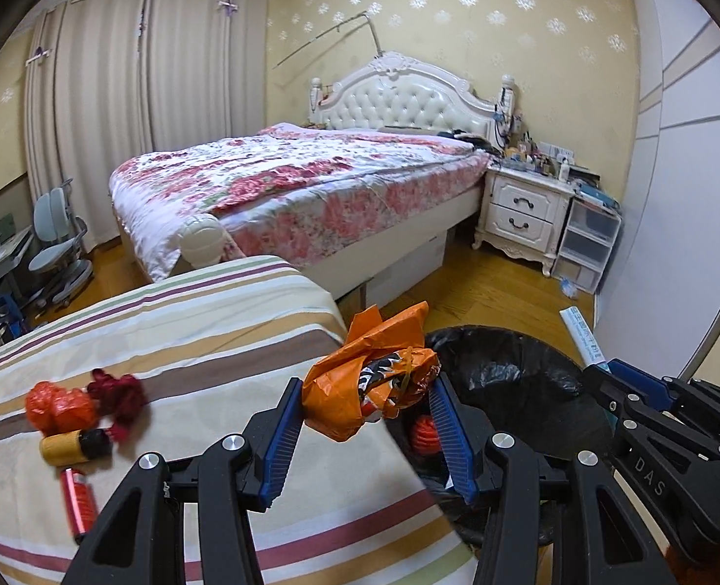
[INFO] the surface at (604,252) depth value: 1.3 metres.
[INFO] the surface at (429,143) depth value: 1.4 metres.
[INFO] the surface at (210,256) depth value: 0.5 metres.
[INFO] the surface at (474,276) depth value: 1.5 metres.
[INFO] the surface at (299,108) depth value: 2.7 metres.
[INFO] the surface at (279,535) depth value: 0.1 metres.
